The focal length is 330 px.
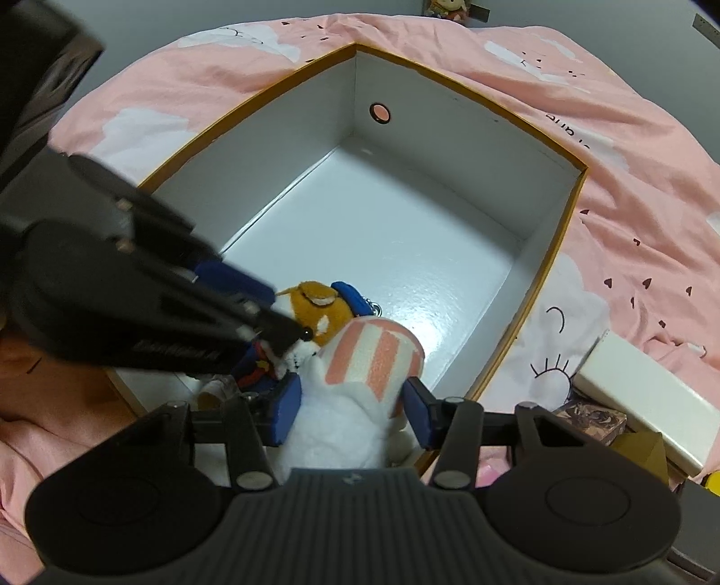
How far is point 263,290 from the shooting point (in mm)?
183

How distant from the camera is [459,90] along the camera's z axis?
0.20 meters

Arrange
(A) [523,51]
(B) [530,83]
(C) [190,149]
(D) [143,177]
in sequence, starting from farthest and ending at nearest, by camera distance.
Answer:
(A) [523,51] → (B) [530,83] → (D) [143,177] → (C) [190,149]

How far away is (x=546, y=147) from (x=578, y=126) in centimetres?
29.5

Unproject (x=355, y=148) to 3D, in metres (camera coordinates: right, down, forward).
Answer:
(-0.001, -0.156, 0.314)

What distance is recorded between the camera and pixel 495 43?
0.45 metres

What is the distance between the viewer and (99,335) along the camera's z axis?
0.06 metres

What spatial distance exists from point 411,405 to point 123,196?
156 millimetres

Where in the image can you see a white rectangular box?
(652, 400)

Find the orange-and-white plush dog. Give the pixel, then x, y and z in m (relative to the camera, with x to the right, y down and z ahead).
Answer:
(317,310), at (-0.023, 0.004, 0.198)

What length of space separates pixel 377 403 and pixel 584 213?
34.9 centimetres

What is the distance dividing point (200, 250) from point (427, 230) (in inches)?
7.62

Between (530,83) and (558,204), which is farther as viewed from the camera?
(530,83)

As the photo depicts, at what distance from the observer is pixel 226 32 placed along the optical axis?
1.162 ft

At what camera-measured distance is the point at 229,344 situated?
0.349ft

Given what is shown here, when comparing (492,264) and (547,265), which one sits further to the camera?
(492,264)

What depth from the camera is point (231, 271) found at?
6.43 inches

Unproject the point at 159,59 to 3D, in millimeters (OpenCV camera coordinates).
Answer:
(-221, -274, 254)

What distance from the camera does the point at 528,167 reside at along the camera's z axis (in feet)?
0.71
